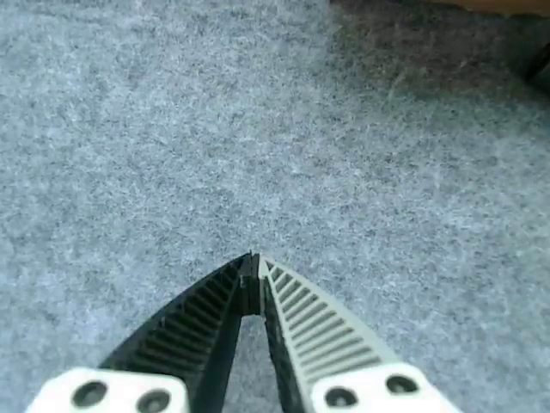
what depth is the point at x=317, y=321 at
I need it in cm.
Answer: 9.4 cm
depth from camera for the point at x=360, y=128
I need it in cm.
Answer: 13.7 cm
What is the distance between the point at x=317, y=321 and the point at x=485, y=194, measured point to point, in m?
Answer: 0.082 m
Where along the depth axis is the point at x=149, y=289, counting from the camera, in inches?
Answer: 5.2 in
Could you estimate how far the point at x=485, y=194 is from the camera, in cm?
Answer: 13.6 cm
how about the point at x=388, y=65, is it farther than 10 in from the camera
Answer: no
